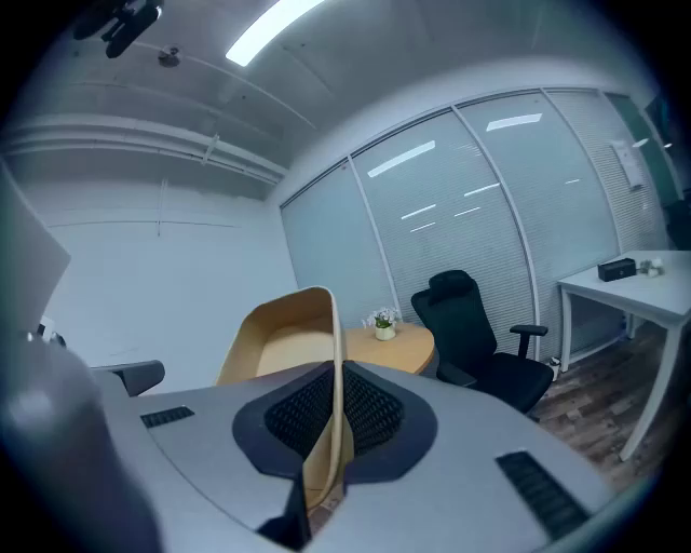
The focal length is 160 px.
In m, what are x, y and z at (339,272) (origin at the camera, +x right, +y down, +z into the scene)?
(-0.052, -0.043, 1.047)

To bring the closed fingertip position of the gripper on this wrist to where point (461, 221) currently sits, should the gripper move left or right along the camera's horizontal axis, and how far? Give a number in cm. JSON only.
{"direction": "right", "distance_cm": 53.8}

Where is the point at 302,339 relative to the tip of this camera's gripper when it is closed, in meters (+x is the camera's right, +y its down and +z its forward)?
(-0.039, 0.009, 0.053)

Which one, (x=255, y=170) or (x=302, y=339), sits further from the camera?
(x=255, y=170)

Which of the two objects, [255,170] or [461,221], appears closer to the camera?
[461,221]

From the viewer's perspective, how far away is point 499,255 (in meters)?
0.58

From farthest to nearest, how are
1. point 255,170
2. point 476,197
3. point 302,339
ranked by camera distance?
1. point 255,170
2. point 476,197
3. point 302,339

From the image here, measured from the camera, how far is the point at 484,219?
59.3 centimetres

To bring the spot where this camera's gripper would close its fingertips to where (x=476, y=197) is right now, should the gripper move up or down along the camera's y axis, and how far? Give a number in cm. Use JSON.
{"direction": "up", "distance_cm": 43.2}

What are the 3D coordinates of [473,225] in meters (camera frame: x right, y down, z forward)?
(0.579, -0.250, 0.624)

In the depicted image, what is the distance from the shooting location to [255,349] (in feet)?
0.51

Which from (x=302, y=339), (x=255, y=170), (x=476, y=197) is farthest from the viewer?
(x=255, y=170)

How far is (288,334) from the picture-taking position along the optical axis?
0.17 m

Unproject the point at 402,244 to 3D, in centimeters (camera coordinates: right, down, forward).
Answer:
(28.5, -18.2, 82.0)

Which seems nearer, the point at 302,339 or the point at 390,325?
the point at 302,339

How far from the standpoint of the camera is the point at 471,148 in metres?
0.54

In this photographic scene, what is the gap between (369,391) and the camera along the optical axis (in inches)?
2.81

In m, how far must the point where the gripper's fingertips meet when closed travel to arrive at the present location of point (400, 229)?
0.82

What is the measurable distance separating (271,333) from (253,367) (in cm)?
4.3

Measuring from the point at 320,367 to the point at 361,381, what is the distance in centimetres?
3.0

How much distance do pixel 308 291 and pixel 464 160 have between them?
0.93m

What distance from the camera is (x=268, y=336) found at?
0.17 metres

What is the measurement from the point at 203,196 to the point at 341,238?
0.99 metres

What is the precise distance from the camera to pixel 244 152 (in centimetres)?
80.6

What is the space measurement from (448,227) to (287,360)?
0.83 meters

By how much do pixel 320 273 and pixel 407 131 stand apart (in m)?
1.03

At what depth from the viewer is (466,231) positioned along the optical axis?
0.65 m
